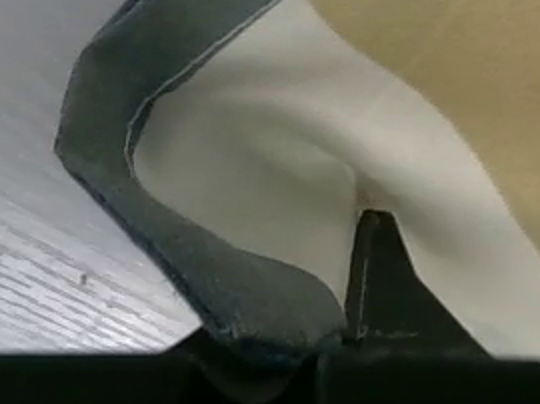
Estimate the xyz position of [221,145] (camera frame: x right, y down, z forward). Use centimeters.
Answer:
(-1.0, -1.3, 17.0)

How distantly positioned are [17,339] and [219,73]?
87mm

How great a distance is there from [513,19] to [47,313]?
0.14m

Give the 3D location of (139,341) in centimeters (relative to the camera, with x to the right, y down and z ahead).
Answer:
(-3.5, 3.7, 22.1)

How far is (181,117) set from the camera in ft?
0.55

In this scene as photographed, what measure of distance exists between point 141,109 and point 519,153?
0.317 feet

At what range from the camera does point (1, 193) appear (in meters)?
0.18

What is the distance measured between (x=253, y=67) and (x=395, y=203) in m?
0.05

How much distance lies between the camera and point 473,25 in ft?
0.59

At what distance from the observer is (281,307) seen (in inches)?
3.74

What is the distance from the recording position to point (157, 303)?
0.712 feet

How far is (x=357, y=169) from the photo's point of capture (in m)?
0.18

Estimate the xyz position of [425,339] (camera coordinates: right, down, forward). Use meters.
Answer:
(0.017, 0.014, 0.083)

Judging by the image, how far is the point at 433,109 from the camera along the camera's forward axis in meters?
0.19

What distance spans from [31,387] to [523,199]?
0.18 m

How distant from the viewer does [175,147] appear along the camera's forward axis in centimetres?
16.5

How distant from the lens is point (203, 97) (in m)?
0.17
